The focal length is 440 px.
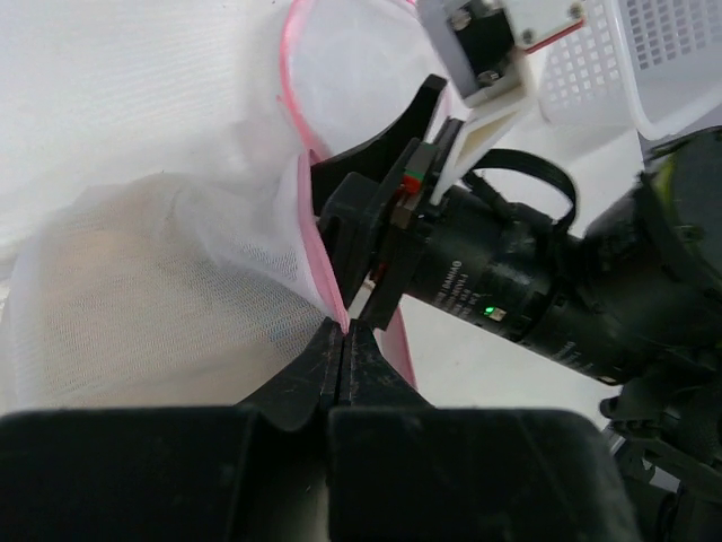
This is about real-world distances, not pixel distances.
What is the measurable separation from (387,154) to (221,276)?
107 millimetres

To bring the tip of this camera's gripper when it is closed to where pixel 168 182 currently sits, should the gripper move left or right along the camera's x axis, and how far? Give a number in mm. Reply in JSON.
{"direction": "left", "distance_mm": 105}

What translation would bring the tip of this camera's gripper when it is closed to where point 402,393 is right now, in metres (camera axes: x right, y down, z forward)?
(0.013, 0.005, -0.067)

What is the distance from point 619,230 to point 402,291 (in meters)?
0.089

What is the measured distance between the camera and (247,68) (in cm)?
27.9

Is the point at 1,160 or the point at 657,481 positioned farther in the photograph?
the point at 657,481

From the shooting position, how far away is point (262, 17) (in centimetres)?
28.4

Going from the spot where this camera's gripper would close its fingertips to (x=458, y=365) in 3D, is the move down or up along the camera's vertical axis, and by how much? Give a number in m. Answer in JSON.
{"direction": "down", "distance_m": 0.060}

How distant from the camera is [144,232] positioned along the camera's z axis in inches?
9.21

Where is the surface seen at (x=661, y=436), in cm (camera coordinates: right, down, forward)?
(12.1, 6.5, 17.8)

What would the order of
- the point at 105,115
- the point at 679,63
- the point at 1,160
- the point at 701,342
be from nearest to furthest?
the point at 701,342 < the point at 1,160 < the point at 105,115 < the point at 679,63

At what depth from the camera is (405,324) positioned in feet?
1.153

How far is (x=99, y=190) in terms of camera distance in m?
0.233

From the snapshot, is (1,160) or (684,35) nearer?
(1,160)

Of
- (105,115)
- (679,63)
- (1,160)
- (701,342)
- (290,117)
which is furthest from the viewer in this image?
(679,63)

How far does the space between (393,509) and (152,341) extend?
0.224 metres

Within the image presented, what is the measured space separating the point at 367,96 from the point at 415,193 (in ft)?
0.643

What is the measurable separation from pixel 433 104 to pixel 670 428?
0.174 metres

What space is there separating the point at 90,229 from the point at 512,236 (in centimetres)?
20.6

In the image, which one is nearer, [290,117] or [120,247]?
[120,247]

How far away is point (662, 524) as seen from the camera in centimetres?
44.8

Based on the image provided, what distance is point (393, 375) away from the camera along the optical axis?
0.304 feet

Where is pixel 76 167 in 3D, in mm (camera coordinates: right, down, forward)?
(-150, -57, 228)

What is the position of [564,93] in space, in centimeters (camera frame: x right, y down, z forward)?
(19.4, -17.8, 42.4)

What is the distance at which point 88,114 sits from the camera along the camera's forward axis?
0.231m

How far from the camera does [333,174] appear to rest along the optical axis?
24.8cm

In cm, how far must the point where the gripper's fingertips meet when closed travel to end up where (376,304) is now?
4.5
